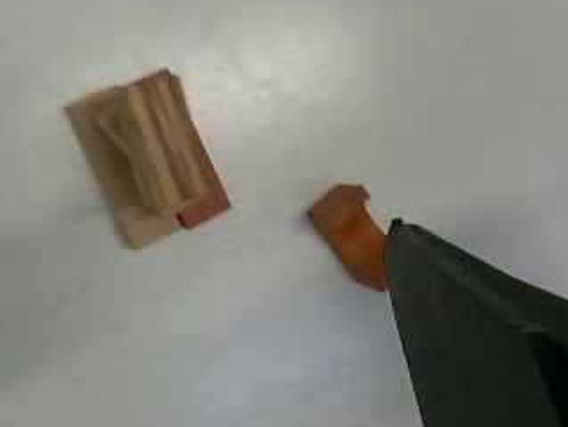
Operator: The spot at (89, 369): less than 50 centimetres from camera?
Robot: Yes.
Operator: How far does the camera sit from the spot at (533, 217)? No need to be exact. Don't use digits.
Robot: Fifty centimetres.
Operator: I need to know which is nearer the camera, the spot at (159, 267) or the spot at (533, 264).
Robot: The spot at (159, 267).
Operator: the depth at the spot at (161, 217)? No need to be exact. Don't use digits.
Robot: Thirty-nine centimetres.
